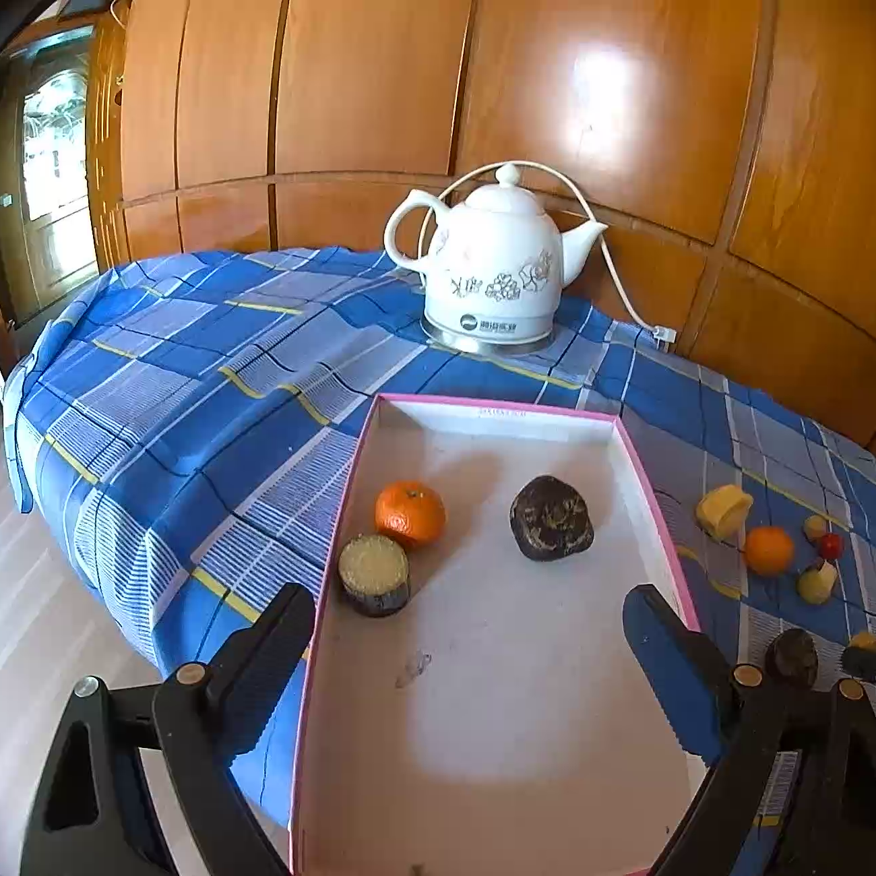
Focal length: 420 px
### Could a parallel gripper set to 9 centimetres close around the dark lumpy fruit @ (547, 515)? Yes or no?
yes

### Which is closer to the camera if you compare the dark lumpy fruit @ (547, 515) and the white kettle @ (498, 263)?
dark lumpy fruit

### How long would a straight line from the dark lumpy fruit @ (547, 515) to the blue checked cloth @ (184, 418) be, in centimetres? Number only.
29.1

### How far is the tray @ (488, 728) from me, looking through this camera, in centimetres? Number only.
16.6

